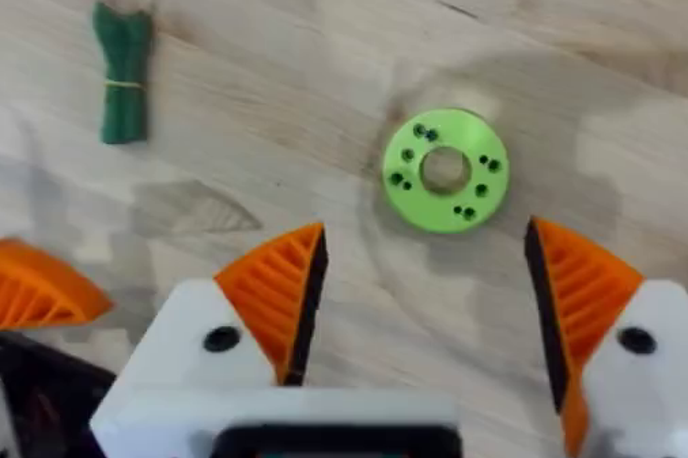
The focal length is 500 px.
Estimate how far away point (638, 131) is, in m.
0.352
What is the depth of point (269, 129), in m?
0.375
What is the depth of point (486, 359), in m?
0.398
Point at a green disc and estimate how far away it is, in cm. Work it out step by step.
Position in the image: (446, 170)
Endpoints: (382, 170), (509, 170)
Size in pixels = 509 - 382 = 127 px
True size ≈ 8.9 cm
Distance from the camera = focal length * true size / size in pixels = 500 * 8.9 / 127 = 35.0 cm
